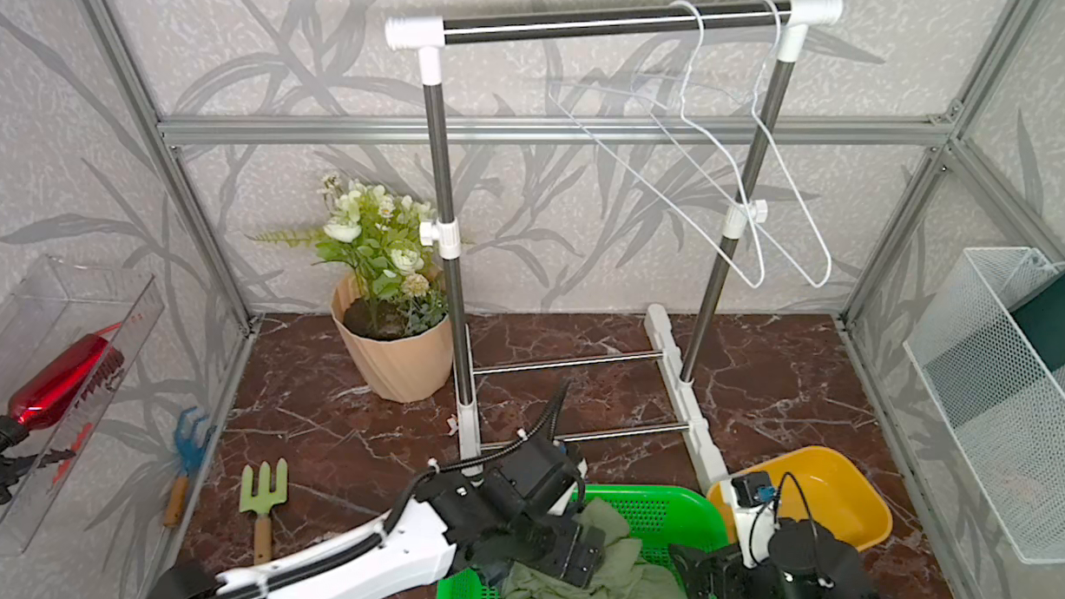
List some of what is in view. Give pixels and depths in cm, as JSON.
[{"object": "dark green cloth", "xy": [1054, 319], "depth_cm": 74.8}]
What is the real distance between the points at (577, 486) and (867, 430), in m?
0.673
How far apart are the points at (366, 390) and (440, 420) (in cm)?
15.0
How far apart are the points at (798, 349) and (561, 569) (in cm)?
73.2
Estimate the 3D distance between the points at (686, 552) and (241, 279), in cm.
94.6
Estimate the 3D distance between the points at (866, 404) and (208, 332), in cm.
117.5
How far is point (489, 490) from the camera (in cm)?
62.2
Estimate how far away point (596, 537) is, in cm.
71.9
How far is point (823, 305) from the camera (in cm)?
126.6
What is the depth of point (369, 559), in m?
0.496
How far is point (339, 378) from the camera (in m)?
1.138
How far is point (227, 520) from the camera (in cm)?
96.2
